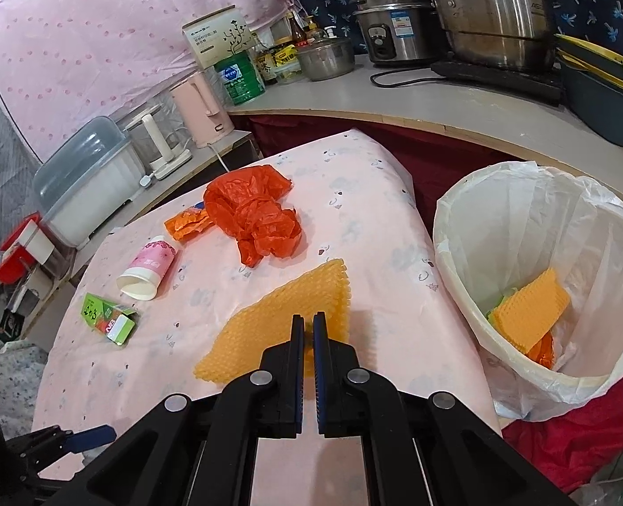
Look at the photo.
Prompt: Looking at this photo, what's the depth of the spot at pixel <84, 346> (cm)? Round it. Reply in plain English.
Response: The camera is separated from the spot at pixel <84, 346> by 30 centimetres.

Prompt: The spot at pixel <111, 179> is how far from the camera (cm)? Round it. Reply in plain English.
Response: From the lens, the spot at pixel <111, 179> is about 64 centimetres away.

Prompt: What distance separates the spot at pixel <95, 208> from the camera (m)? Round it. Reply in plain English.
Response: The spot at pixel <95, 208> appears at a camera distance of 0.65 metres.

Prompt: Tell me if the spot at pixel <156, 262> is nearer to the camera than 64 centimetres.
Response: Yes

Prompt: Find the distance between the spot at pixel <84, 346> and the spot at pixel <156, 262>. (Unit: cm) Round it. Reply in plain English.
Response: A straight line from the spot at pixel <84, 346> to the spot at pixel <156, 262> would be 21 centimetres long.

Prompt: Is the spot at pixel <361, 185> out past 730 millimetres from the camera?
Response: No

